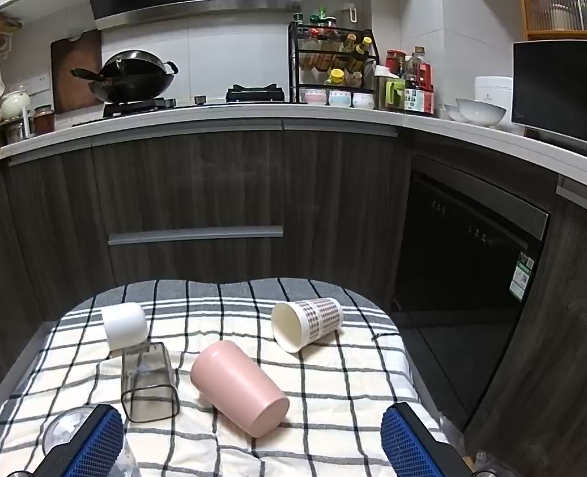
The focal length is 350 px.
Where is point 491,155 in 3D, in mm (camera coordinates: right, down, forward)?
(425, -198, 653)

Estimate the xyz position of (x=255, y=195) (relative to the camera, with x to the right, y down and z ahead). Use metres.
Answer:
(-0.115, -0.135, 1.092)

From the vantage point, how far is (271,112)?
0.985 metres

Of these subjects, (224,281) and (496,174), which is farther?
(224,281)

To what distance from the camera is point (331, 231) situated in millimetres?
1162

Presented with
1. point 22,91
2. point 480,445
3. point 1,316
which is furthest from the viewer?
point 22,91

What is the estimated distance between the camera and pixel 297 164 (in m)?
1.071

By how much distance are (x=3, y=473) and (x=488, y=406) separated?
2.863 ft

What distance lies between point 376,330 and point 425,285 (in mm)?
510

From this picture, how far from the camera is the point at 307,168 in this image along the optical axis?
1.079m

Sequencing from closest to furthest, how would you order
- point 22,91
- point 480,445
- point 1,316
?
point 480,445
point 1,316
point 22,91

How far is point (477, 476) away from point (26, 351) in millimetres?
1448

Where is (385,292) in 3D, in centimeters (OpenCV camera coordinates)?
(34.3, 19.0, 126.4)

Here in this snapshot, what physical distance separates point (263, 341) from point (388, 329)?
0.209 m

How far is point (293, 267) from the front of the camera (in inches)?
47.01

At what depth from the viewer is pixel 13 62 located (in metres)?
1.184

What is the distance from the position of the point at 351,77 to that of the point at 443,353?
1.074 metres

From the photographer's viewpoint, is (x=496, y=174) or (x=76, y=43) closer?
(x=496, y=174)

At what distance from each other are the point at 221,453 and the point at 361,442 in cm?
15.9

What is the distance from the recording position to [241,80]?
1.475m

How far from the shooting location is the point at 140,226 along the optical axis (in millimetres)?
1077

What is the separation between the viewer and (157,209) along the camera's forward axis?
3.496 ft
